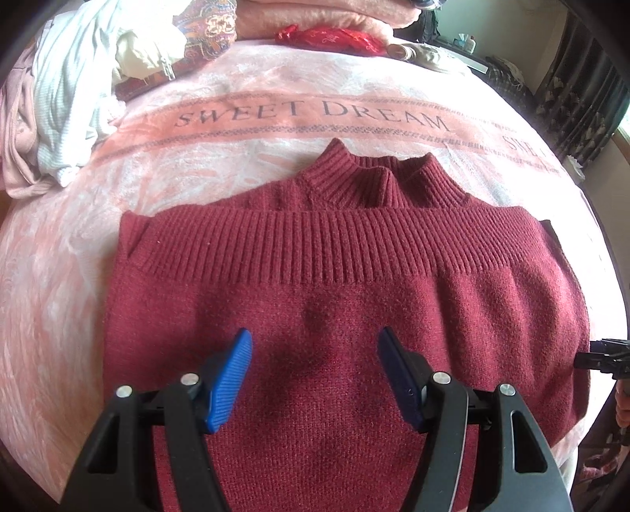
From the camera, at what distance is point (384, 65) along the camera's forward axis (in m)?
0.393

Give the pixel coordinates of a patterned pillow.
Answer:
[208, 31]

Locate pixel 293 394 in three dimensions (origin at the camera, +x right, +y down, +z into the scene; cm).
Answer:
(-1.1, 7.0, 12.1)

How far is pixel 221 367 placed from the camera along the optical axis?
8.3 centimetres

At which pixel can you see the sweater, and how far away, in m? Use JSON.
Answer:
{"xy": [347, 299], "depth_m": 0.149}

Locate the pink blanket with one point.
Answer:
(59, 275)

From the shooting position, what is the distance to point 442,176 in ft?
0.643

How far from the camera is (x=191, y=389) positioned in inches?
2.63

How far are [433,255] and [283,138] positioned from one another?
0.646 feet

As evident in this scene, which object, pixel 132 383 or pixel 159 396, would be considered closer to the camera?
pixel 159 396

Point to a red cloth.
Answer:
(330, 38)

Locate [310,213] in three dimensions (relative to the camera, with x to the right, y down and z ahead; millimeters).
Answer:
(-3, -41, 185)

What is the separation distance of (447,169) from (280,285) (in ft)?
0.761

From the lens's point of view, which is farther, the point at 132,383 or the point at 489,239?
the point at 489,239

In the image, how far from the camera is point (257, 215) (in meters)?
0.181

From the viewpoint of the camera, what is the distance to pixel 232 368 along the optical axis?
0.089 m

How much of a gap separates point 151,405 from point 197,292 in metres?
0.099

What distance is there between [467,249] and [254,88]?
373 mm

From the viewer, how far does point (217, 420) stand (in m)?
0.064

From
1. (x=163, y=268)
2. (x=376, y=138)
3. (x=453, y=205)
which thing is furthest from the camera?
(x=376, y=138)

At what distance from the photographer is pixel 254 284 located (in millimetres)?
153
